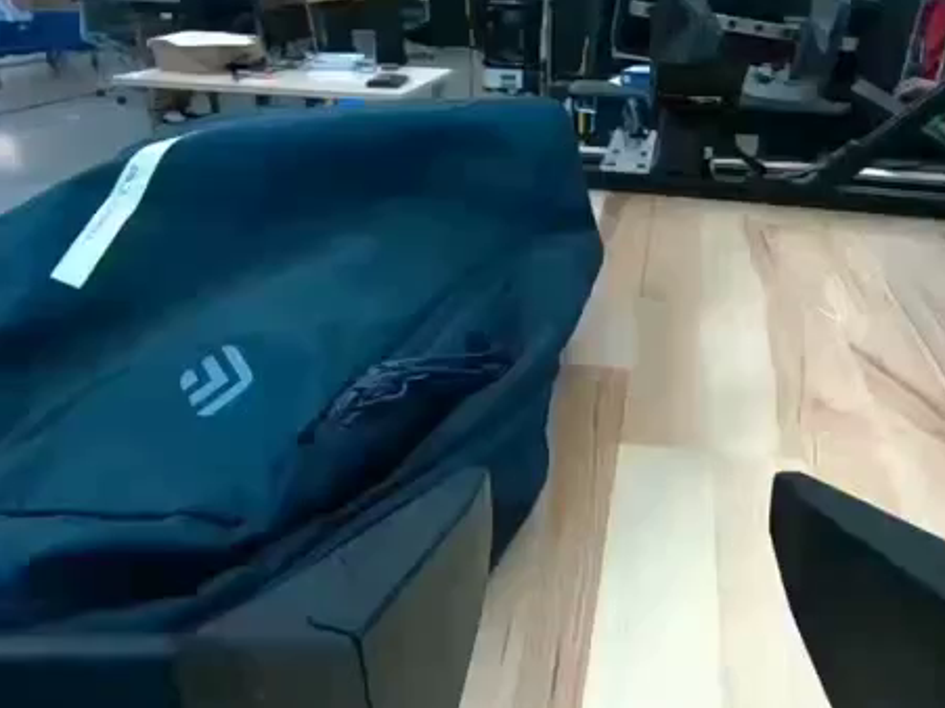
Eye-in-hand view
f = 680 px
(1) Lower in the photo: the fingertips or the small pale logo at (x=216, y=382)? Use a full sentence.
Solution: In the photo, the fingertips appear lower than the small pale logo at (x=216, y=382).
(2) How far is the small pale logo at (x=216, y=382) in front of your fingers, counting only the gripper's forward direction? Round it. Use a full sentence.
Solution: Counting only the direction the gripper points, the small pale logo at (x=216, y=382) is ahead of the jaw tips by 14 cm.
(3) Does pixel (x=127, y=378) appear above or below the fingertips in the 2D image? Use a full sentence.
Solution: In the 2D image, pixel (x=127, y=378) is above the fingertips.
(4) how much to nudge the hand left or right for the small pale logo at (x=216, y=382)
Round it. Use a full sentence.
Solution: To line the gripper up with the small pale logo at (x=216, y=382), it needs to move 14 cm left.
